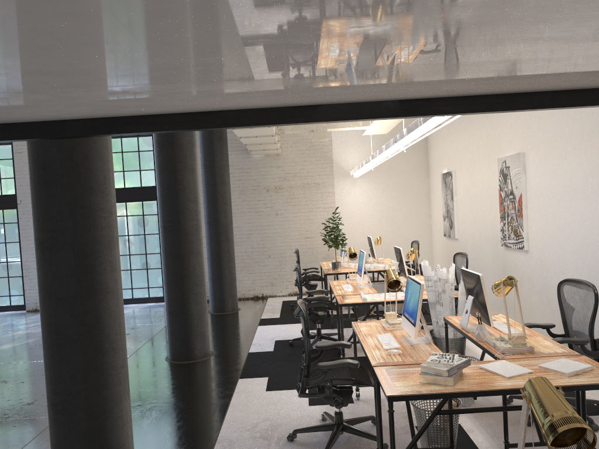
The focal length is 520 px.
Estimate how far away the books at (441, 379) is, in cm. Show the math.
Edge pixels: (419, 375), (462, 373)
Real size: about 25.7 cm
Apparent size = sqrt((462 - 419)^2 + (375 - 373)^2) = 43 px
Depth = focal length * real size / apparent size = 520 * 25.7 / 43 = 310.8 cm
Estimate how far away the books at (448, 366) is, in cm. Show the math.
Edge pixels: (420, 370), (470, 363)
Real size: about 30.5 cm
Apparent size = sqrt((470 - 420)^2 + (370 - 363)^2) = 50 px
Depth = focal length * real size / apparent size = 520 * 30.5 / 50 = 317.2 cm
